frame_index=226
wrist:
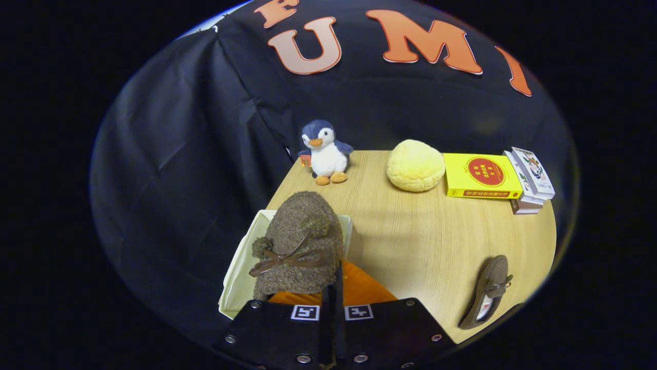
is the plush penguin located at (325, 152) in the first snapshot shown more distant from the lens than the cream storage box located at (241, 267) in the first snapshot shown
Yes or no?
Yes
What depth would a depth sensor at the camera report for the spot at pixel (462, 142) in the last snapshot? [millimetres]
~493 mm
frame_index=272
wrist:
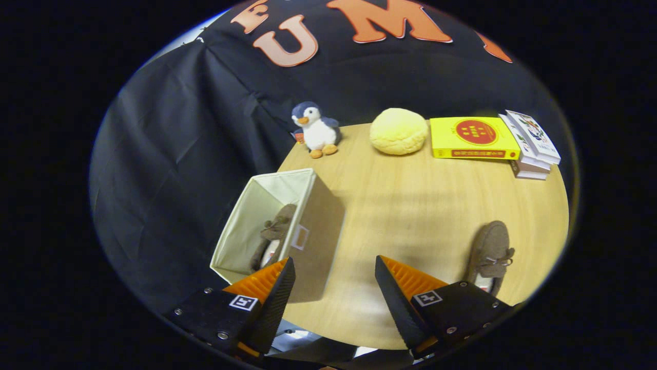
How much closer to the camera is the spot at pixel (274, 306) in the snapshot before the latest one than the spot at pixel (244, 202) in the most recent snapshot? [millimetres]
301 mm
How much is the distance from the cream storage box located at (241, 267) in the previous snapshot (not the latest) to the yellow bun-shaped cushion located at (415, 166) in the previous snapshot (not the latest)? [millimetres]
~468 mm
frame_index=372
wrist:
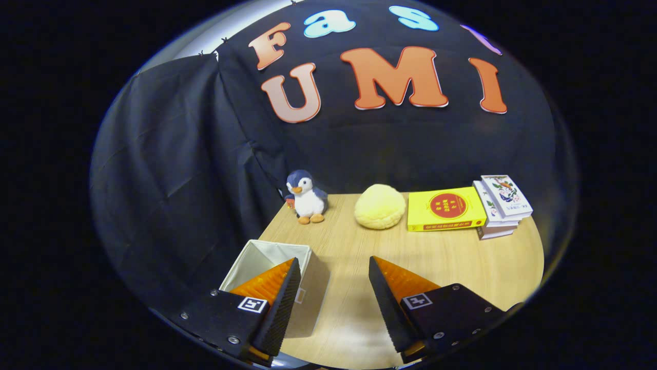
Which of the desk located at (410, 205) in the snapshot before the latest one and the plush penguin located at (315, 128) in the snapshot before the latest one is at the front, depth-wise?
The desk
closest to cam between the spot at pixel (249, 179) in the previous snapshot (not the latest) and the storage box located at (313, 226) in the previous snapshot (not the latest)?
The storage box located at (313, 226) in the previous snapshot (not the latest)
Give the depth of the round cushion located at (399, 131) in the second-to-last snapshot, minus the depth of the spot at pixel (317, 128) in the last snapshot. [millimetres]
-344 mm
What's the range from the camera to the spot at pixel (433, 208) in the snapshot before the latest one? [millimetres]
~320 mm
